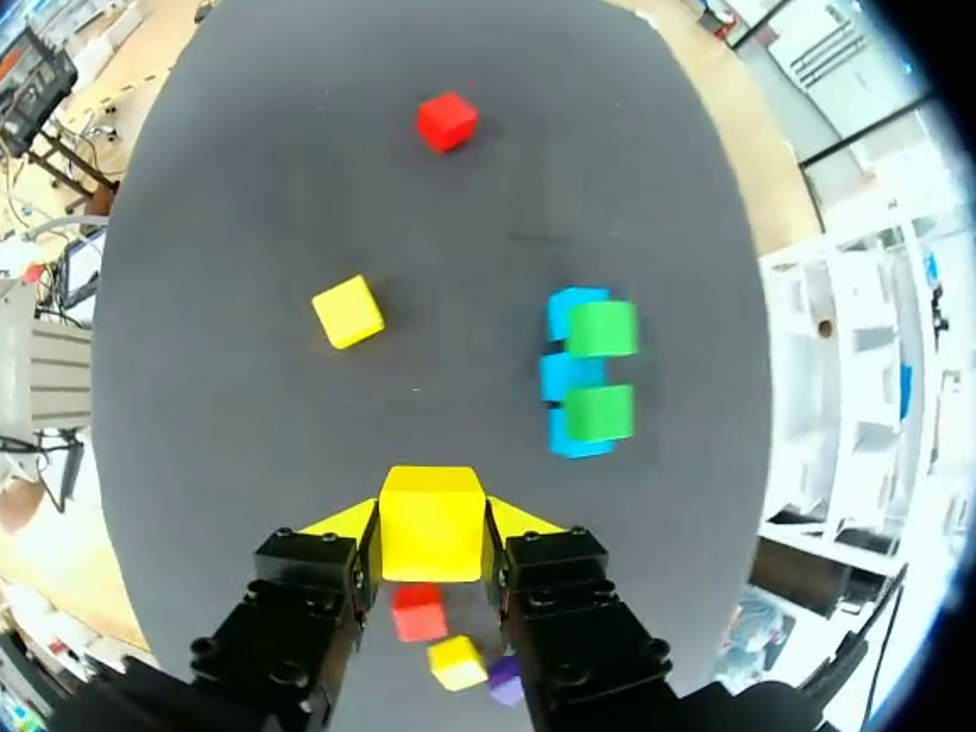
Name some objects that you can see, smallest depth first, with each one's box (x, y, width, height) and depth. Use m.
green cube: [563, 384, 71, 59], 0.177 m
green cube: [567, 301, 71, 56], 0.178 m
red cube: [391, 583, 57, 59], 0.188 m
red cube: [418, 93, 61, 61], 0.202 m
blue cube: [541, 352, 65, 50], 0.209 m
blue cube: [548, 407, 68, 51], 0.218 m
blue cube: [546, 287, 63, 54], 0.220 m

